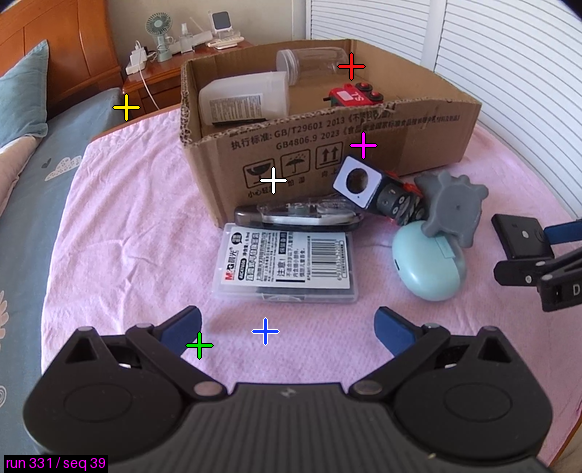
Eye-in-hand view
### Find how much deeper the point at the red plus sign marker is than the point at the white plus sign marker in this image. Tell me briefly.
It's 17.5 centimeters farther away.

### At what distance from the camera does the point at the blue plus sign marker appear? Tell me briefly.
Its depth is about 15.1 centimeters.

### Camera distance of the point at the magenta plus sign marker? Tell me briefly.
Depth: 17.6 centimeters.

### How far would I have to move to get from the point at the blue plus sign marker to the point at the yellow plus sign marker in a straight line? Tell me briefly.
Looks like 92.9 centimeters.

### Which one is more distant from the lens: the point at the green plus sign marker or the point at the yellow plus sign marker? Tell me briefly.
It's the point at the yellow plus sign marker.

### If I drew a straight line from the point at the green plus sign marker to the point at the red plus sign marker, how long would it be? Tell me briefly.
Best guess: 42.3 centimeters.

